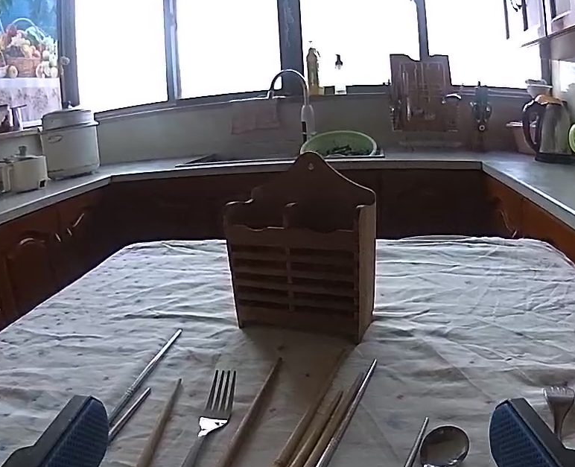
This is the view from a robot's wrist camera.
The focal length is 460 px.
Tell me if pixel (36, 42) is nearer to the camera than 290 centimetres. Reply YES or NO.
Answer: YES
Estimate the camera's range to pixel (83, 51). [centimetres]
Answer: Estimated at 241.9 centimetres.
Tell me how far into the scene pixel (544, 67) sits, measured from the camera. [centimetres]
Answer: That's 195.9 centimetres.
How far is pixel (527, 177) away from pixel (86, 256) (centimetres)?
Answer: It's about 149.6 centimetres.
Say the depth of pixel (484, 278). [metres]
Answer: Its depth is about 0.588 metres.
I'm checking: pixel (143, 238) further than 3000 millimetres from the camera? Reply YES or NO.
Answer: NO
